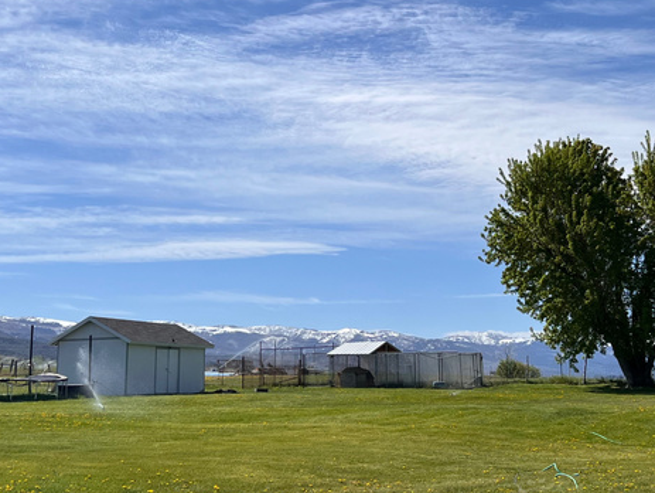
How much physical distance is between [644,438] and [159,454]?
1287 cm

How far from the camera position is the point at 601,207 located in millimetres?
44789

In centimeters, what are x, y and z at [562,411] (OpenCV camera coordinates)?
(792, 556, 3166)

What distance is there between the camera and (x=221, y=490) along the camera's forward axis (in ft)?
50.1

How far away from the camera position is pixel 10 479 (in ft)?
54.8

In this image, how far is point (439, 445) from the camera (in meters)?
22.8

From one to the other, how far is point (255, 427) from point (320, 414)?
17.8 feet

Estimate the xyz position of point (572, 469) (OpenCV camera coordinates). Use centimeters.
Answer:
(461, 420, 1771)

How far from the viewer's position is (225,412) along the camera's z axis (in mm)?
36497

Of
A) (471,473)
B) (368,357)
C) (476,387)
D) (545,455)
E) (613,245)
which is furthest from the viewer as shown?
(368,357)

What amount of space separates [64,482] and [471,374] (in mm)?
44825

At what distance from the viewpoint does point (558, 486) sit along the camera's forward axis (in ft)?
50.4

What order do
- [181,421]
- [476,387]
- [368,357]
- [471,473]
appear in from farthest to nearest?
[368,357]
[476,387]
[181,421]
[471,473]

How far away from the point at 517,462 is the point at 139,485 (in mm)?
7653

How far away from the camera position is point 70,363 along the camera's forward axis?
57283 mm

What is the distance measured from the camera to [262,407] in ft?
127

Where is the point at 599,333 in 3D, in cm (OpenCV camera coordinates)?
(1298, 418, 4468)

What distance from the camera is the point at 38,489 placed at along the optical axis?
1548 centimetres

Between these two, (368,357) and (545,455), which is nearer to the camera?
(545,455)

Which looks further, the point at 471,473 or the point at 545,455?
the point at 545,455

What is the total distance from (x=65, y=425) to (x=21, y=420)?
2321 millimetres

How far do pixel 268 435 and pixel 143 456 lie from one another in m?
5.96

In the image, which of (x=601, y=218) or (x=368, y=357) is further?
(x=368, y=357)
